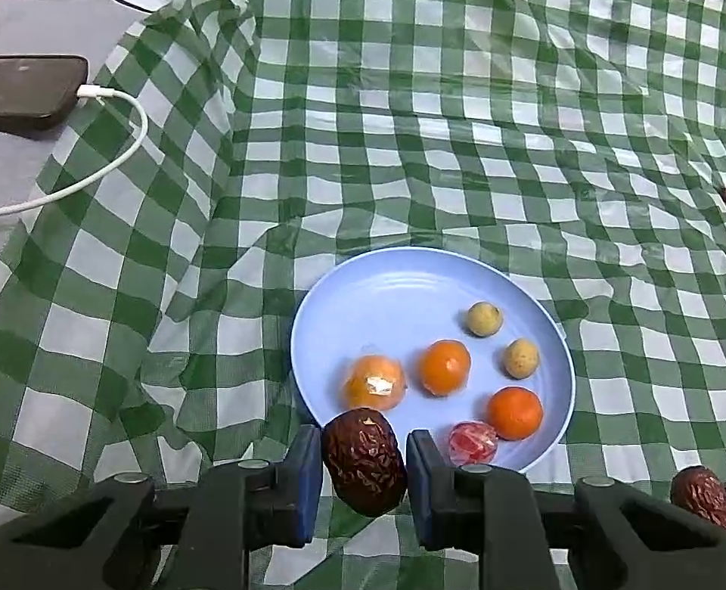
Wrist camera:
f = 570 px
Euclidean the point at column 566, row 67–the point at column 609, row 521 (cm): 68.5
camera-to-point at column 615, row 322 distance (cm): 45.0
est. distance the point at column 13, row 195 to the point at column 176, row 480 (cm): 17.6
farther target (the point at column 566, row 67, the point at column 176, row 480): point at column 566, row 67
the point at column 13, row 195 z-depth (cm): 25.5
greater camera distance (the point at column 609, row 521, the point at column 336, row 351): point at column 336, row 351
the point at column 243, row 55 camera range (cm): 58.3
